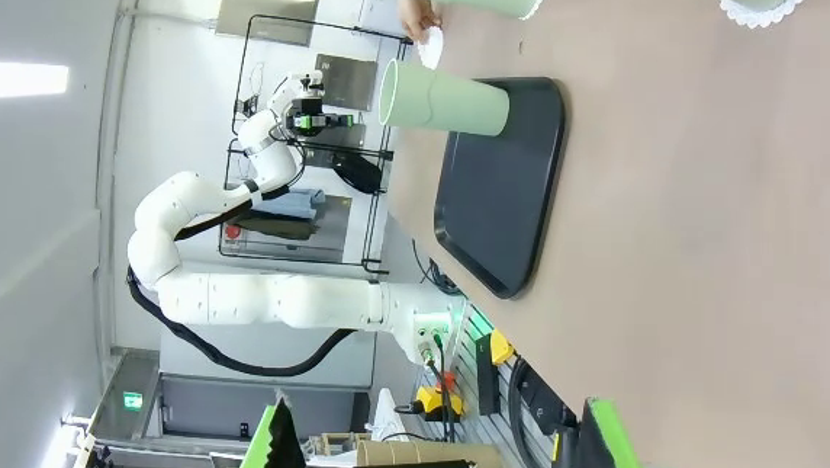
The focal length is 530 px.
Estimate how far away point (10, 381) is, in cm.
222.8
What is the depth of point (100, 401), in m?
3.946
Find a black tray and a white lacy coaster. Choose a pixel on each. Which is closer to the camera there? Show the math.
Black tray: pixel (498, 178), depth: about 68.5 cm
White lacy coaster: pixel (749, 18), depth: about 30.0 cm
Comparison: 30.0 < 68.5
Closer: white lacy coaster
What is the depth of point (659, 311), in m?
0.389
